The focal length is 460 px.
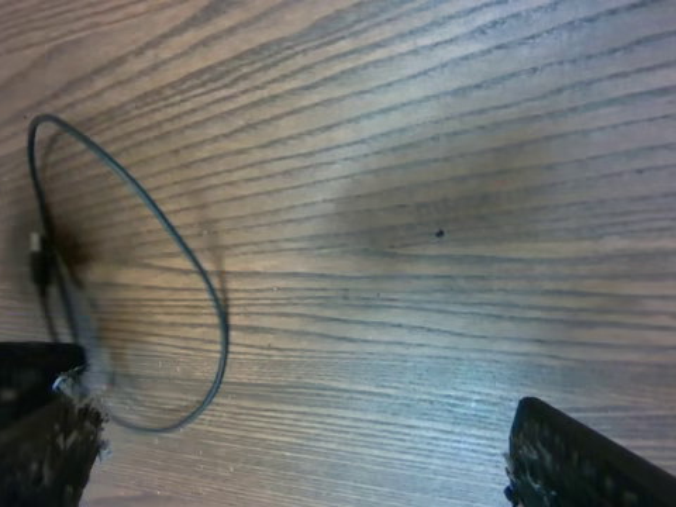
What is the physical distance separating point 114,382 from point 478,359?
0.221 meters

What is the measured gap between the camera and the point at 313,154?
207 mm

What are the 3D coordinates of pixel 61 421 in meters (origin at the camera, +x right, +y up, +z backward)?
(-0.048, -0.029, -0.077)

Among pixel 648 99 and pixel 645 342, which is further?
pixel 645 342

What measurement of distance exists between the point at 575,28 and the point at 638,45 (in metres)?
0.022

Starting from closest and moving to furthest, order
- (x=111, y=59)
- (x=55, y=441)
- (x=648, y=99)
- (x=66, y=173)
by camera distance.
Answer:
1. (x=55, y=441)
2. (x=648, y=99)
3. (x=111, y=59)
4. (x=66, y=173)

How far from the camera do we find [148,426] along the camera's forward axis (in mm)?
285

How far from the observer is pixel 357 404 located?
23.6cm

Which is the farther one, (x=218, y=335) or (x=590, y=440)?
(x=218, y=335)

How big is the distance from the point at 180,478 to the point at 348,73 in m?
0.264

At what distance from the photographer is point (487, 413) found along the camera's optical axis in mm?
217

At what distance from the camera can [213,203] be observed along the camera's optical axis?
0.228m

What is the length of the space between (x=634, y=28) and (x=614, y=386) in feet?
0.455

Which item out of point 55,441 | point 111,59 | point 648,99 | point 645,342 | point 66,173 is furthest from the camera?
point 66,173

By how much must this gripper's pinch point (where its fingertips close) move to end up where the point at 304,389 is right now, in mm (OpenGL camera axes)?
(-12, -38, -148)

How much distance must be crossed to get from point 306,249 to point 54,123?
0.529ft

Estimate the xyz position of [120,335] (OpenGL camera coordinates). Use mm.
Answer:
(-133, -50, -272)

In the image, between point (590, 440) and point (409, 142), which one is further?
point (409, 142)

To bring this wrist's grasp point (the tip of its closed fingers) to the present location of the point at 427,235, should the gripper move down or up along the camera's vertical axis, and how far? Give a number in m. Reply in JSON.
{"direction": "up", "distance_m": 0.042}

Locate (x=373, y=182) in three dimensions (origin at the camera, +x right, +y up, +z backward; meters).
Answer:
(0.016, 0.031, -0.203)

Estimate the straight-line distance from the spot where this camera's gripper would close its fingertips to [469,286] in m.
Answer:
0.127

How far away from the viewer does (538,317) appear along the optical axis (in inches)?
7.82

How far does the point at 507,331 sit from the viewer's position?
204mm

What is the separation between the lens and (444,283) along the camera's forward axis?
0.206m

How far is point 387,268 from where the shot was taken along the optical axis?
21.2 centimetres

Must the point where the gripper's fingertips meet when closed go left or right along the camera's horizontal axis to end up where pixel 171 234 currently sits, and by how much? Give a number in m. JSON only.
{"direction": "left", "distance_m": 0.084}

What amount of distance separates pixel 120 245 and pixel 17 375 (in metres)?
0.082
